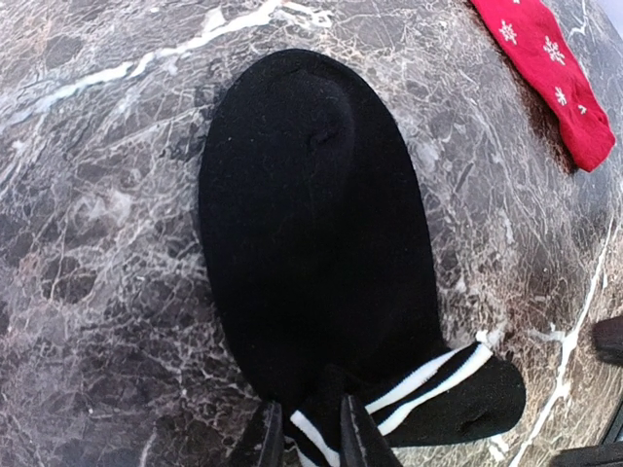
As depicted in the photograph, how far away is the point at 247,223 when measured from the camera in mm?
98

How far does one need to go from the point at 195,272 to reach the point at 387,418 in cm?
7.3

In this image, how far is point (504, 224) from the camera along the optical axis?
127 millimetres

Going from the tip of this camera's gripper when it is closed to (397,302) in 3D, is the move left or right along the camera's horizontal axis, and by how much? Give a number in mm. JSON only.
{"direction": "right", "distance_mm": 29}

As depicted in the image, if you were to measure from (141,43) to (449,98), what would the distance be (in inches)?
4.92

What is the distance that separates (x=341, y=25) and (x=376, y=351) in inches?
4.90

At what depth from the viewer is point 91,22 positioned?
0.092 metres

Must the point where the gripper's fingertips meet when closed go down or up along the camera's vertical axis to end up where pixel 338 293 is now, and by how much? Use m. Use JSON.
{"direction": "up", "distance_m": 0.036}

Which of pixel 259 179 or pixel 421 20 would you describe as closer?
pixel 259 179

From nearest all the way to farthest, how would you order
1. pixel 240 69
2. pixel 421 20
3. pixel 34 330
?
1. pixel 34 330
2. pixel 240 69
3. pixel 421 20

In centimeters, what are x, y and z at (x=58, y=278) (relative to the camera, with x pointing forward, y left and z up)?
(8.4, 7.5, -1.4)

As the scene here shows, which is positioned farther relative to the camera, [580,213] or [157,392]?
[580,213]

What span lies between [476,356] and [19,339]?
14.0cm

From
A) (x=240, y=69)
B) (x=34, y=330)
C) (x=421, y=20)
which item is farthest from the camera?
(x=421, y=20)

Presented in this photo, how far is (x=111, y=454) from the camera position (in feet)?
0.264

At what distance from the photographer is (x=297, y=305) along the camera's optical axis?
10.0 centimetres

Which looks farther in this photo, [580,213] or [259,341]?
[580,213]

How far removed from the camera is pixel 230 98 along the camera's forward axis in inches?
3.96

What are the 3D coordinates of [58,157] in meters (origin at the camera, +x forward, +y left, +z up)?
(0.087, 0.079, 0.025)

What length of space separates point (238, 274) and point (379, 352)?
0.052 m

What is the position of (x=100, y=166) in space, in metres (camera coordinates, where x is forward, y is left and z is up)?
(0.090, 0.064, 0.021)

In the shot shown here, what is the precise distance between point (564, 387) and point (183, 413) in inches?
7.43

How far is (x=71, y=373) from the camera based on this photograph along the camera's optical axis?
81 mm

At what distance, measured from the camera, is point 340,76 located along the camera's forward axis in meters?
0.111

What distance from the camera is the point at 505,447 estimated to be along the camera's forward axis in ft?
0.387

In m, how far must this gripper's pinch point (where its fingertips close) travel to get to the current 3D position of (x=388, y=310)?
0.041

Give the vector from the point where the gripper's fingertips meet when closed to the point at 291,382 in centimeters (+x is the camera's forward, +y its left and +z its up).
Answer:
(0.3, 0.6, 0.9)
